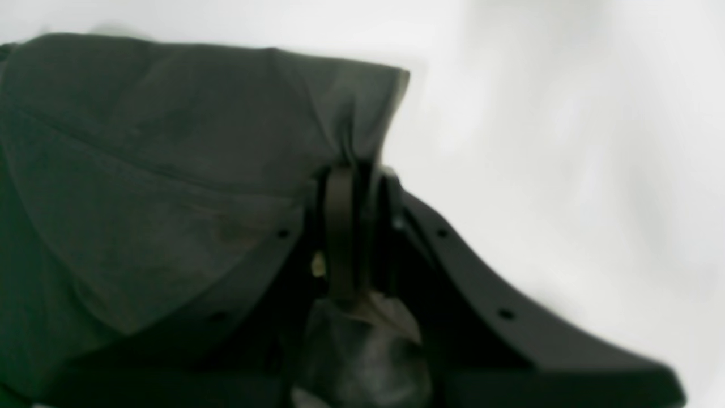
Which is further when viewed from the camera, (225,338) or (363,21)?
(363,21)

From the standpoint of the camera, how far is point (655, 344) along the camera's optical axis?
103 mm

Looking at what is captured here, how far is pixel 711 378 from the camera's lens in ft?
0.326

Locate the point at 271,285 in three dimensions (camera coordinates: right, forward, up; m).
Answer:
(-0.020, 0.066, -0.017)

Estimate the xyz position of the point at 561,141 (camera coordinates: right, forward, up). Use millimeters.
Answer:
(70, 109, 22)

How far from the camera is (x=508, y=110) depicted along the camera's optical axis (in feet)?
0.366

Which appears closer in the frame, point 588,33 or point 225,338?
point 225,338

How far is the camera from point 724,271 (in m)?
0.100

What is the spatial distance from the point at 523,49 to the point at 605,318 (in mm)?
98

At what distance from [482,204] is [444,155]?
23 mm

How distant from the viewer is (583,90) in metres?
0.108

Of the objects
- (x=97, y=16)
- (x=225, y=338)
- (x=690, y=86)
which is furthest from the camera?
(x=97, y=16)

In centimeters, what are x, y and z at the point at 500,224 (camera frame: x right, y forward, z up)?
(5.0, 11.3, -0.7)

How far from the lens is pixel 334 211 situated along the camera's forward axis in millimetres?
96

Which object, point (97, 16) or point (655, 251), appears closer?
point (655, 251)

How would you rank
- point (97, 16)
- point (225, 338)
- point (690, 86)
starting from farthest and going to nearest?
1. point (97, 16)
2. point (690, 86)
3. point (225, 338)

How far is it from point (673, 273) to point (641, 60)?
73mm

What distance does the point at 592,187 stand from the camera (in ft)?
0.352

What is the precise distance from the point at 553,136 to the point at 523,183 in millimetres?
19

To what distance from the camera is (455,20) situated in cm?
11.5

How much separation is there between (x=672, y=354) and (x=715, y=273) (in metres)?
0.030

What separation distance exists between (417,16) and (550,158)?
7.2 centimetres

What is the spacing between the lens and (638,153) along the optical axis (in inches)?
4.13
